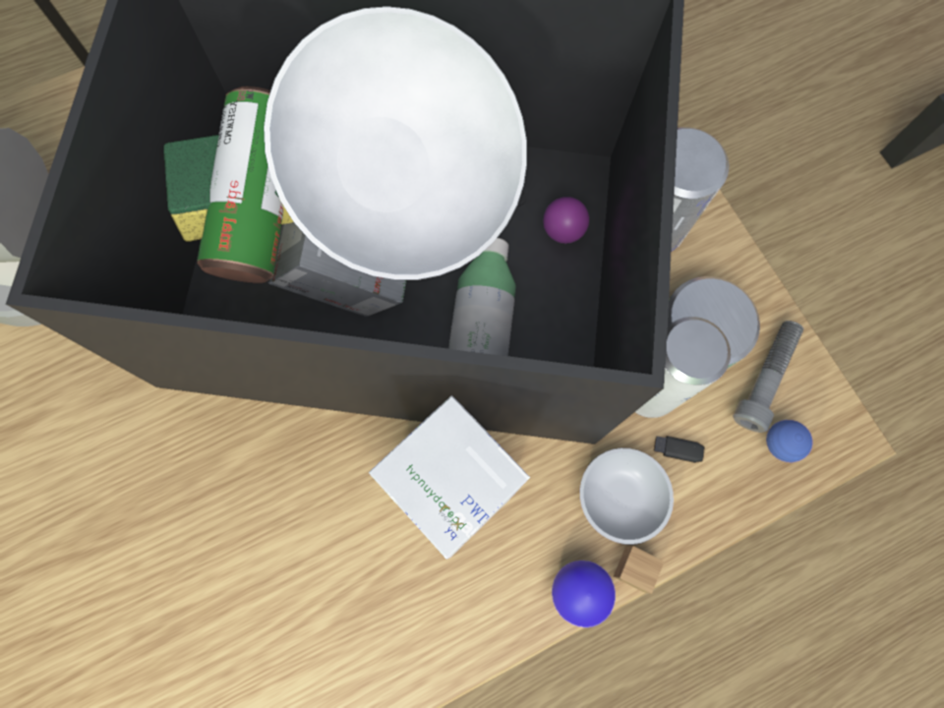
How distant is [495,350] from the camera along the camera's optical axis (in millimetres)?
595

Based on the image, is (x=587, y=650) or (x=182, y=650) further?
(x=587, y=650)

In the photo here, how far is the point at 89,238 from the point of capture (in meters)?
0.488

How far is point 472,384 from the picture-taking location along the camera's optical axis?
18.40 inches

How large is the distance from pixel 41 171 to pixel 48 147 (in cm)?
14.3

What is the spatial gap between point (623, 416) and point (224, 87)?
49.3 cm

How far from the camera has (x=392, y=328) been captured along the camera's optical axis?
0.650 meters

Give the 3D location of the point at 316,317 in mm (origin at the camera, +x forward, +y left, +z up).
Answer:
(651, 146, 34)

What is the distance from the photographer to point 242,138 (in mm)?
494

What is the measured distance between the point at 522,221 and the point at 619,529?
0.992 ft

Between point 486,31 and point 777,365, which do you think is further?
point 777,365

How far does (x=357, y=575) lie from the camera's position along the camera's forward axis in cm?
59.1

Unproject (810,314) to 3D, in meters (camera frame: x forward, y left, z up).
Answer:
(1.546, -0.751, 0.088)

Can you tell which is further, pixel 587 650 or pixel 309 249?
pixel 587 650

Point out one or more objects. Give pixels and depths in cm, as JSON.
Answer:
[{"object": "cube", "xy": [638, 569], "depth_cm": 57.0}, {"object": "plug", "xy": [679, 448], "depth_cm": 61.7}]

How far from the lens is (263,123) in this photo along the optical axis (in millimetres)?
498

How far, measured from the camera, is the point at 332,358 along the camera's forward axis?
447 mm

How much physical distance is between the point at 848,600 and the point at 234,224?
140.0 centimetres
